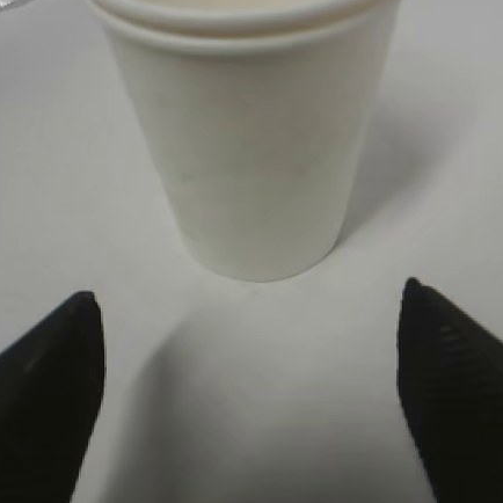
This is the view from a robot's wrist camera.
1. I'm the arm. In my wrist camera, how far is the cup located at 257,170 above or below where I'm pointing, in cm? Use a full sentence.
In the gripper frame, the vertical correction needed to align with the cup located at 257,170 is 2.8 cm up.
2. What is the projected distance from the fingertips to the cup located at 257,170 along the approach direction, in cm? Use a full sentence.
The forward offset of the cup located at 257,170 from the gripper's fingertips along the gripper's axis is 1.9 cm.
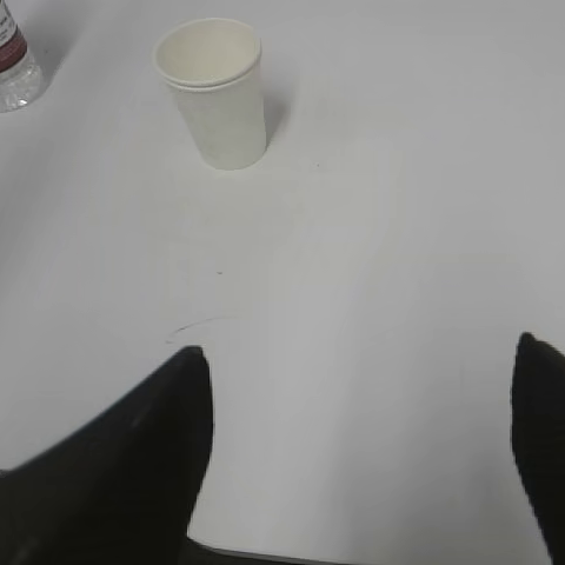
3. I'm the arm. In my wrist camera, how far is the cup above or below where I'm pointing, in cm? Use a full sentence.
In the gripper frame, the vertical correction needed to align with the cup is 1.8 cm up.
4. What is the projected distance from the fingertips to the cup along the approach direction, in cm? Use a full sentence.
The forward offset of the cup from the gripper's fingertips along the gripper's axis is 28.9 cm.
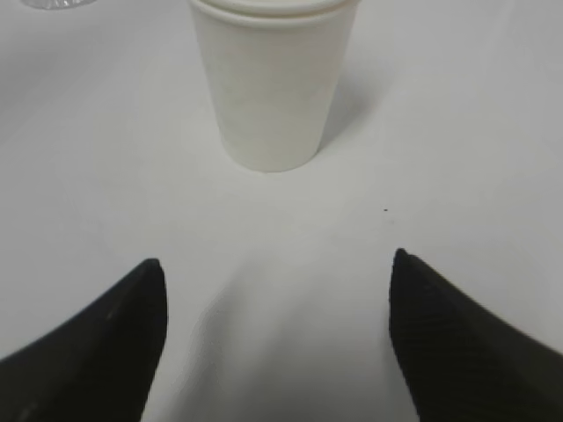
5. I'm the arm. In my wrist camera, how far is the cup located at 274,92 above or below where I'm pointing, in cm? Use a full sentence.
In the gripper frame, the vertical correction needed to align with the cup located at 274,92 is 4.0 cm up.
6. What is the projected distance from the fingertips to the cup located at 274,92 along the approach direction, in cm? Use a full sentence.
The forward offset of the cup located at 274,92 from the gripper's fingertips along the gripper's axis is 6.9 cm.
